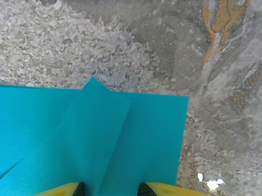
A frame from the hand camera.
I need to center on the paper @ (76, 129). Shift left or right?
left
